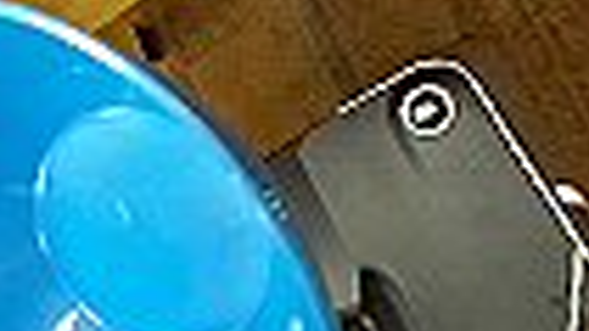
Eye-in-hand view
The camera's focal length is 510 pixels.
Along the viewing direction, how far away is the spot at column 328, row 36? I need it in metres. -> 0.899m.
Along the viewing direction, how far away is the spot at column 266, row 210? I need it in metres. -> 0.107m.
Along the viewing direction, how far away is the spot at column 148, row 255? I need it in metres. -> 0.175m.
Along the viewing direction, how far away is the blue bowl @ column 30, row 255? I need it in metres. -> 0.181m.
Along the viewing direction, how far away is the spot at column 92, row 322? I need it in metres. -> 0.187m.
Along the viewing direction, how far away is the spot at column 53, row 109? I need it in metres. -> 0.159m.
